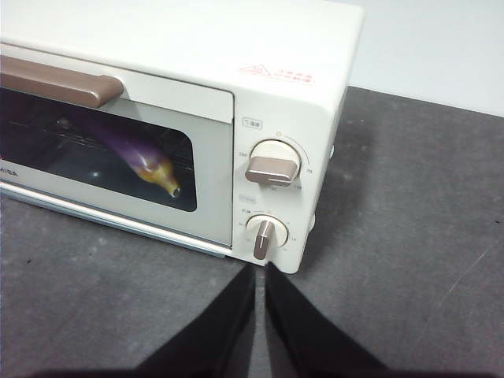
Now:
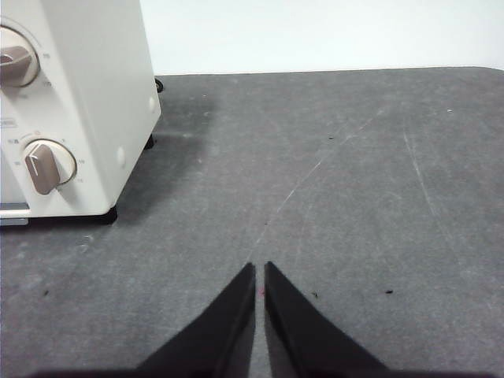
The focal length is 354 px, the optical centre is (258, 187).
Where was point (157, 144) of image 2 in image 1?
hidden
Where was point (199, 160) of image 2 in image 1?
[359, 212]
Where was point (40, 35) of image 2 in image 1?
[313, 157]
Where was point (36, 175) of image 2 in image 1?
[260, 247]
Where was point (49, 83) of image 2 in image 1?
[300, 187]
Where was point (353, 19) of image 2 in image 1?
out of view
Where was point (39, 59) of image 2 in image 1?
[301, 170]
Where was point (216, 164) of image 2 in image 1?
[376, 224]
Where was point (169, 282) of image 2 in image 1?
hidden
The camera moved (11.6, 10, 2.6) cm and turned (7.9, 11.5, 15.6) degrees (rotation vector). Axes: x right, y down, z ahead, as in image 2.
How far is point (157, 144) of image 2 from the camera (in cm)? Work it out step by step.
Same point in image 1: hidden, so can't triangulate
Depth by eye: about 45.0 cm
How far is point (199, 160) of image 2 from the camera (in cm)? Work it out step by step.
Same point in image 1: (359, 212)
Lens distortion: small
Without the rotation = (359, 212) rotated by (-7.9, -11.5, -15.6) degrees = (296, 241)
Shift in x = 296 - 199 = 97 px
Pixels from centre = 296 - 258 = 38 px
Depth = (focal length * move right - pixels from centre * move ahead) / shift = (354 * 11.6 - 38 * 2.6) / 97 = (4106.4 - 98.8) / 97 = 4007.6 / 97 = 41.3 cm
